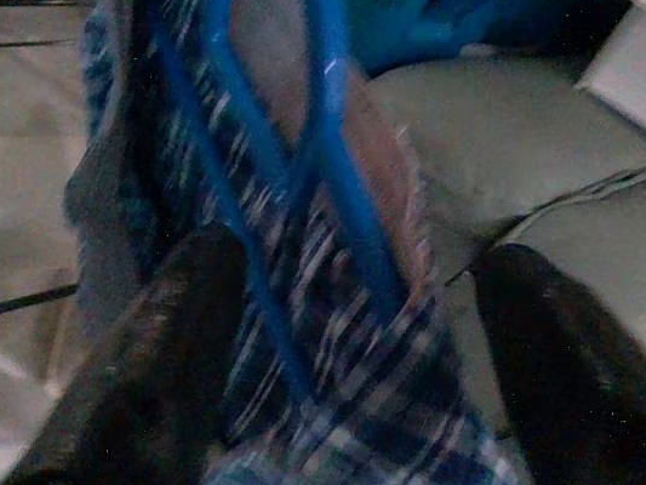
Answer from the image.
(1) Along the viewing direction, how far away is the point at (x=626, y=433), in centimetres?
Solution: 6.2 cm.
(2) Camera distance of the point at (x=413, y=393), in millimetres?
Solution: 109 mm.
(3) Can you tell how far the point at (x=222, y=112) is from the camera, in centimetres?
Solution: 19.0 cm.
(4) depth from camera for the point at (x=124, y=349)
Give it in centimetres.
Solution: 6.1 cm.
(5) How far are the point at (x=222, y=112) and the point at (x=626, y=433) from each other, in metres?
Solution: 0.166 m.
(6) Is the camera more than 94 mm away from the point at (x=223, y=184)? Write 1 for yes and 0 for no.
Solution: 1
